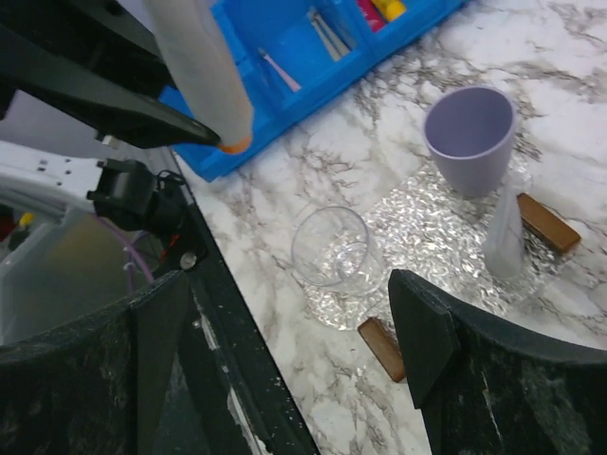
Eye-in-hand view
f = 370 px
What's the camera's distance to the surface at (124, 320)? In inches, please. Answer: 3.7
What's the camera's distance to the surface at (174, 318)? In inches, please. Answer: 5.1
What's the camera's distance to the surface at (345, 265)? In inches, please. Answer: 17.8
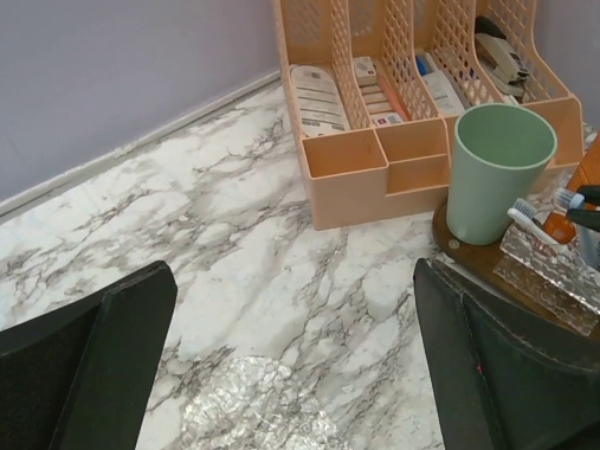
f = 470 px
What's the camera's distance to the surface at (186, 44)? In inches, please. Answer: 25.0
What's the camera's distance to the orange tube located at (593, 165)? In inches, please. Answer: 14.6
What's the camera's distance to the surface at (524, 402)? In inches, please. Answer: 2.9
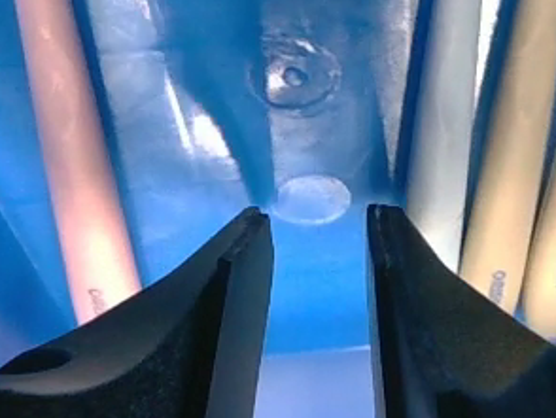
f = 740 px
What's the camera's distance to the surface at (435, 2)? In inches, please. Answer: 4.4
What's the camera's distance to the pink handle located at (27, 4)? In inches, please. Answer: 4.3
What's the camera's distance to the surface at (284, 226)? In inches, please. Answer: 6.2
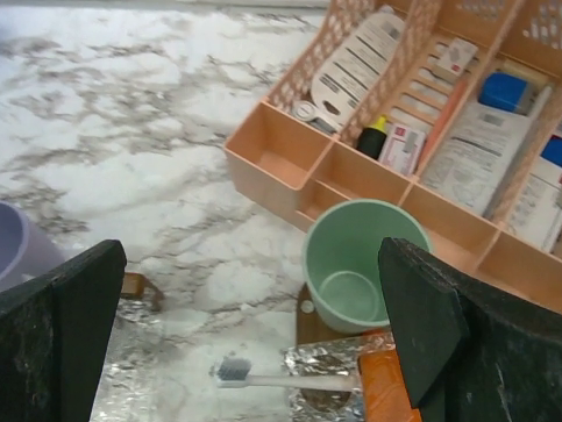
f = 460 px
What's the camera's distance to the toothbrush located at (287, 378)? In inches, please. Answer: 12.1
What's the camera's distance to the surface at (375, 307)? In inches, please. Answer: 16.4
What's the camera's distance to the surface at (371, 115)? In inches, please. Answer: 20.1
